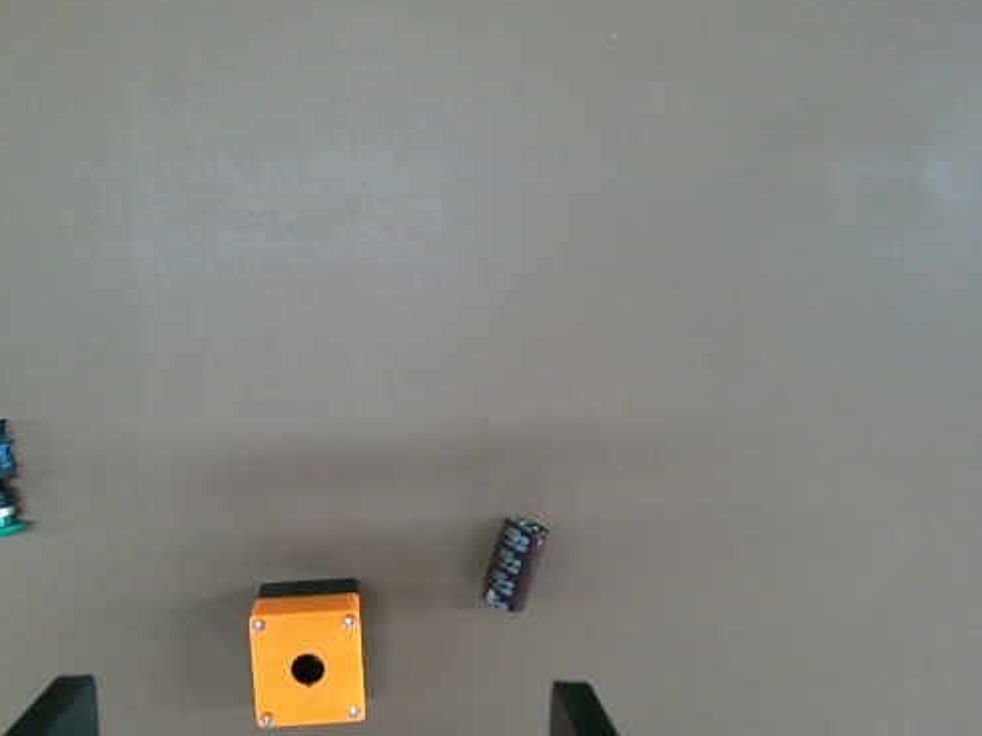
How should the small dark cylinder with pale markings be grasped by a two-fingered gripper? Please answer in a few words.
Gently, across its narrow sides.

The orange box at pixel column 304, row 659: how far in front of the fingers, along the direction the hand points in cm? Number only.
33.9

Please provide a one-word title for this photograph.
Components

In image terms, is the orange box at pixel column 304, row 659 left of the end effector? (yes/no)
Yes

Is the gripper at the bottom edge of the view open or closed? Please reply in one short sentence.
The gripper is open.

